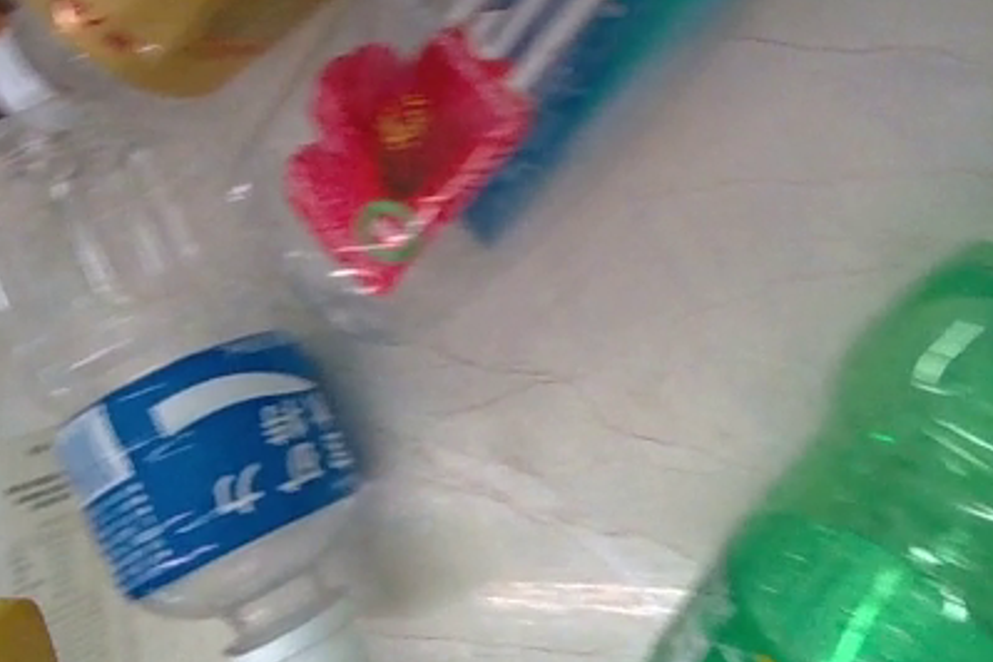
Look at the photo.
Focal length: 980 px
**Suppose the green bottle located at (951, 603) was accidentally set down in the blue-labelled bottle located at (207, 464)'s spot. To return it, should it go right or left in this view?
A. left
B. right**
B

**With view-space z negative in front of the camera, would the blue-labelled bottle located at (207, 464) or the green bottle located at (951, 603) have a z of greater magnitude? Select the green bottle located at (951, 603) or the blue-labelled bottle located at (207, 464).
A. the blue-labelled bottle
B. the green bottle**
A

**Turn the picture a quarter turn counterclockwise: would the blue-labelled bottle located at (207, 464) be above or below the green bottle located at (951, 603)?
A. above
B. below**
B

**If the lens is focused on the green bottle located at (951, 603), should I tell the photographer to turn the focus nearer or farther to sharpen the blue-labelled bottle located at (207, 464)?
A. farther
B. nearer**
A

